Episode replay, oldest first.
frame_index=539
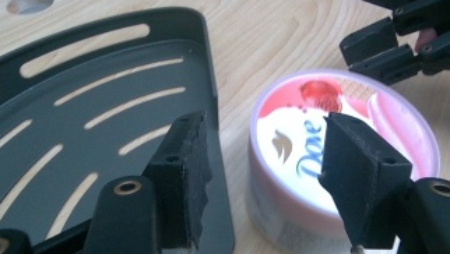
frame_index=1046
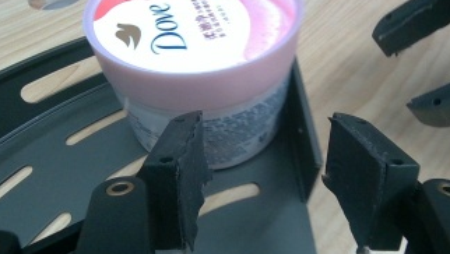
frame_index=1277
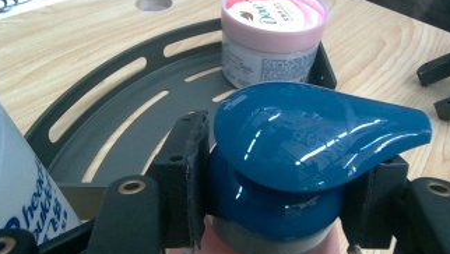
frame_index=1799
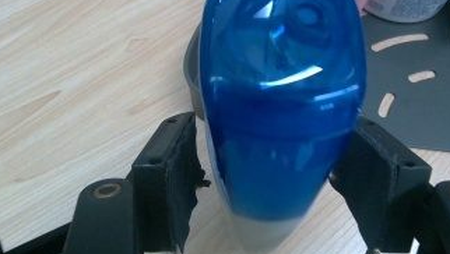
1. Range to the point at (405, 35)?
264 mm
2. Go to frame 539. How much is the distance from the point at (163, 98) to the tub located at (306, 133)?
148 mm
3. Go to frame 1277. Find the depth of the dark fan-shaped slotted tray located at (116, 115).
267 mm
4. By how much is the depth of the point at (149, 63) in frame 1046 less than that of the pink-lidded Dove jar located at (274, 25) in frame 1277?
133 mm
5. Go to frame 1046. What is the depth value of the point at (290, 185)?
157 mm
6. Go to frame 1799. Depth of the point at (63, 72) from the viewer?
259 mm
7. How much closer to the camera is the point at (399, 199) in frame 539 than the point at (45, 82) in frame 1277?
227 mm
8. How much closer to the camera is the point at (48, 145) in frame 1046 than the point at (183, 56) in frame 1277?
145 mm
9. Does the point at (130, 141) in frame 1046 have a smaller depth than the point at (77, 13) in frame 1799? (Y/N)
Y
